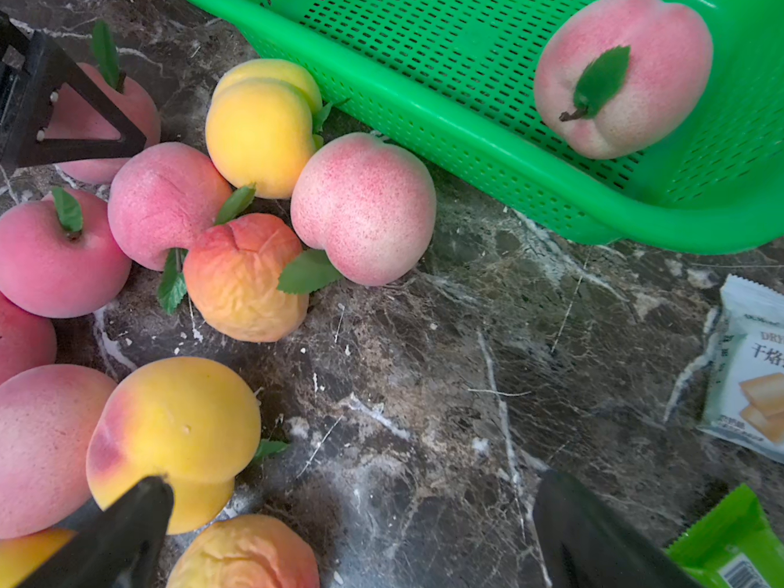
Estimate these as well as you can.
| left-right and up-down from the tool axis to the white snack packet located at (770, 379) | Right: 8 in; down: 2 in |
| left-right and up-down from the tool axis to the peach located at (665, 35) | Right: 6 in; up: 4 in |
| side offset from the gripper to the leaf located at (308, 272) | Left: 1 in |
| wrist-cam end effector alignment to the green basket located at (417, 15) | Right: 2 in; up: 5 in |
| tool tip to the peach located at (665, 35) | 9 in |
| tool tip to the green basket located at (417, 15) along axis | 12 in |
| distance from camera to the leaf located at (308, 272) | 8 in |
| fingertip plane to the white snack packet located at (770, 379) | 4 in |
